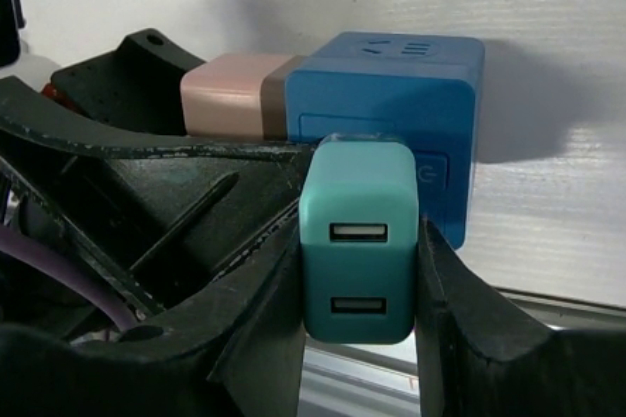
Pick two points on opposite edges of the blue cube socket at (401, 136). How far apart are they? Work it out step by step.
Real size ≈ 5.8 cm
Opposite edges: (288, 124), (474, 144)
Apparent size = √((474 − 288)² + (144 − 124)²) = 187 px
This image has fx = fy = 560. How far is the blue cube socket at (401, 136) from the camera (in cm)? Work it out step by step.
Distance = focal length × real size ÷ apparent size = 560 × 5.8 ÷ 187 = 17.4 cm
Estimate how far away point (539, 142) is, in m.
0.225
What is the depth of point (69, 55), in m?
0.394
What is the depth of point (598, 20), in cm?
19.9
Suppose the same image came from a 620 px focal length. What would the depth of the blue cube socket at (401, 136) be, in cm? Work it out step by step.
Distance = focal length × real size ÷ apparent size = 620 × 5.8 ÷ 187 = 19.2 cm
